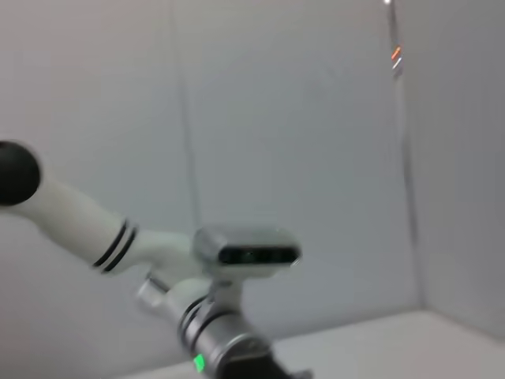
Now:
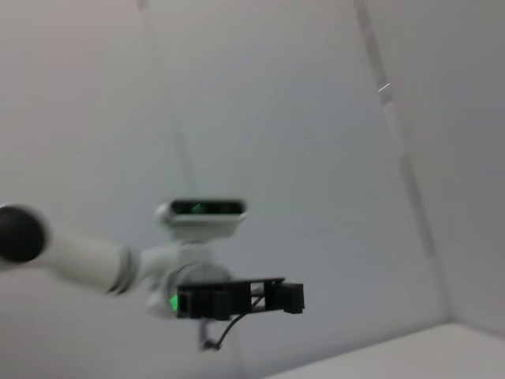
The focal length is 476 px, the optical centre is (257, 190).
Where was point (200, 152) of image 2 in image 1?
[210, 105]
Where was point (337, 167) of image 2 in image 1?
[347, 131]
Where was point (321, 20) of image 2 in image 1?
out of view
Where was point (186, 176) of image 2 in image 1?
[195, 128]
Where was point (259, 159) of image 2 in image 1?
[269, 117]
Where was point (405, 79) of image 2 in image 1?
[426, 44]
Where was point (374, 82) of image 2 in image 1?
[393, 45]
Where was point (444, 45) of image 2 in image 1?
[470, 11]
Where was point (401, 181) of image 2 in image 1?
[411, 149]
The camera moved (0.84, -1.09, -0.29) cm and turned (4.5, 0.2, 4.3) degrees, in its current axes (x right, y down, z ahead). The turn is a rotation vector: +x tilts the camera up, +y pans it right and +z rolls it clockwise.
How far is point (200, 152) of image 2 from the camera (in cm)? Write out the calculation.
In image 1: (210, 105)
Lens distortion: small
Corrected for the turn = (210, 105) rotated by (-4.5, -0.2, -4.3) degrees = (204, 147)
Parallax in y = 147 − 152 = -5 px, too small to triangulate
Depth by eye ≈ 90.9 cm
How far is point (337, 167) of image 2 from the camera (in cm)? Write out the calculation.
In image 1: (347, 131)
Lens distortion: small
Corrected for the turn = (347, 131) rotated by (-4.5, -0.2, -4.3) degrees = (341, 162)
Parallax in y = 162 − 167 = -5 px, too small to triangulate
Depth by eye ≈ 96.8 cm
